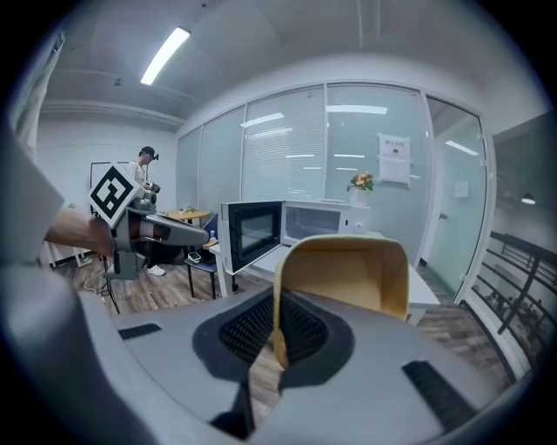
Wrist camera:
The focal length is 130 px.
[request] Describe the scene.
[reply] A gripper holds a yellowish-tan container in front of an open white microwave on a white table. Behind it are frosted glass partitions, a glass door and some flowers. On the left, a person stands near a wooden table, and another gripper with a black-and-white marker is in view.
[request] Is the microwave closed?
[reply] No, its door is open.
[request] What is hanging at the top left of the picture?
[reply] A lit ceiling light.
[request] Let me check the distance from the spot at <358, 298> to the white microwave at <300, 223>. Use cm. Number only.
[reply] 56
